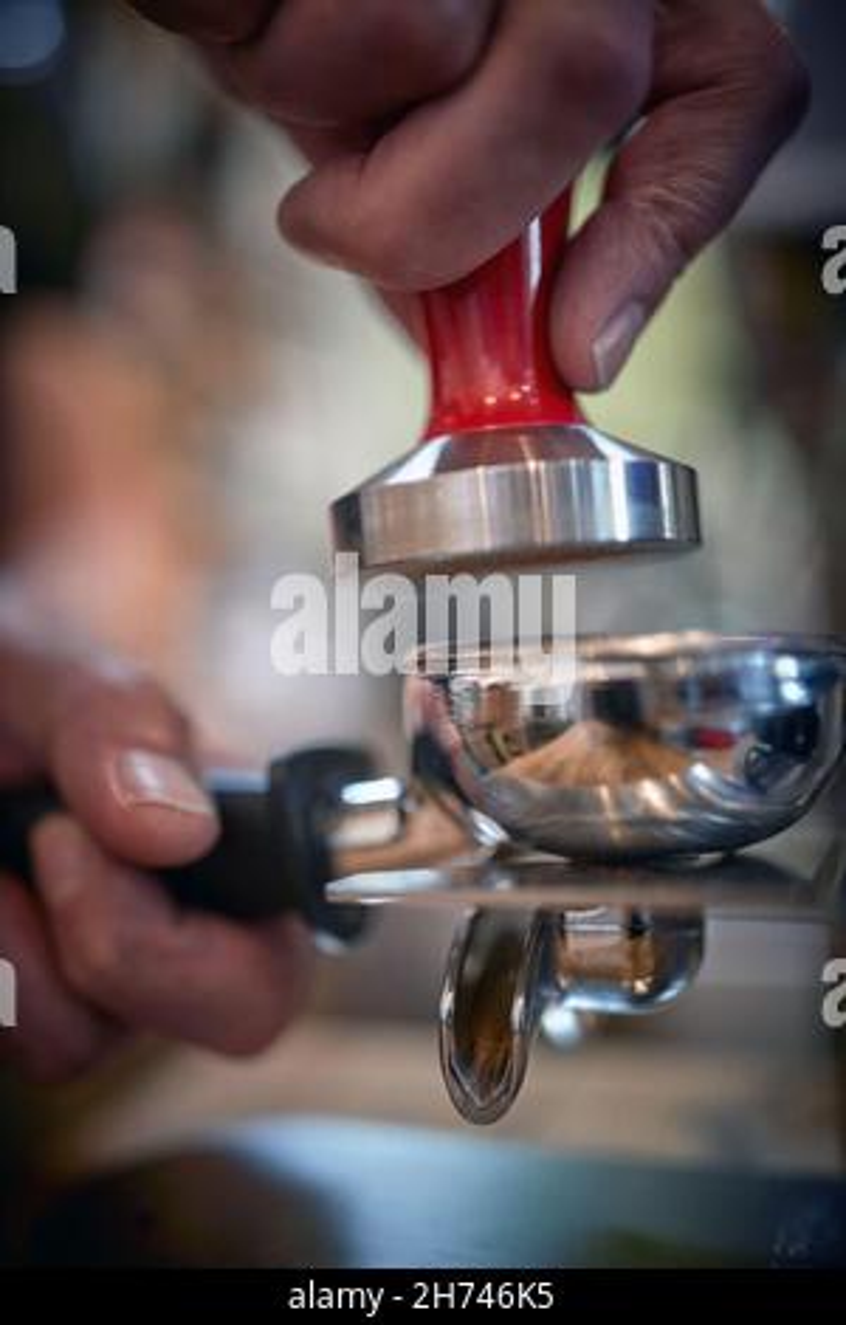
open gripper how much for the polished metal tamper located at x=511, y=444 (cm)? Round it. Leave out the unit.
5
